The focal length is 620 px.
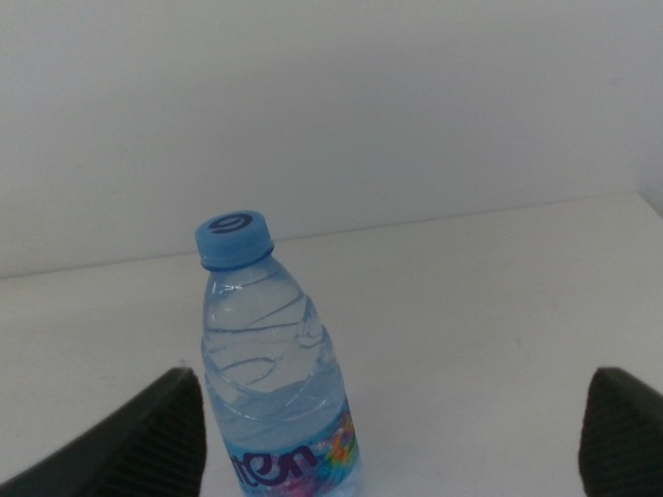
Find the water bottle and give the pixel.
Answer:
(270, 373)

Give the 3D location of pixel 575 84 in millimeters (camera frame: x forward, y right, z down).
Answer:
(590, 233, -157)

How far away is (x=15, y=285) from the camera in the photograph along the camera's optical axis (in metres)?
0.696

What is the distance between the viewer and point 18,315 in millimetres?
624

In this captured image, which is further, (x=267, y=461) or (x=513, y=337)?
(x=513, y=337)

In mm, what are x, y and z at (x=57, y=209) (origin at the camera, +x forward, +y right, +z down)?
(692, -295, -42)

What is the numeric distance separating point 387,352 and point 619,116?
348 mm

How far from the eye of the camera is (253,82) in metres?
0.614

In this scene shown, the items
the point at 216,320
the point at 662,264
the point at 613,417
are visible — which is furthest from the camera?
the point at 662,264

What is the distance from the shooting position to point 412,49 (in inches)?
23.11

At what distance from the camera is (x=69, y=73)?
62.4 centimetres

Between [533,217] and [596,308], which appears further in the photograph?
[533,217]

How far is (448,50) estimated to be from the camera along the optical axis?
584 mm

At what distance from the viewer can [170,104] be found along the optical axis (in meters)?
0.630

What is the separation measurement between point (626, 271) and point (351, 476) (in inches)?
12.15

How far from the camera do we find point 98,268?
2.298 ft

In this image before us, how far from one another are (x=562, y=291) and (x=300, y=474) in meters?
0.284

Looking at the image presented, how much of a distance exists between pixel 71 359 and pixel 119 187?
21.6 cm
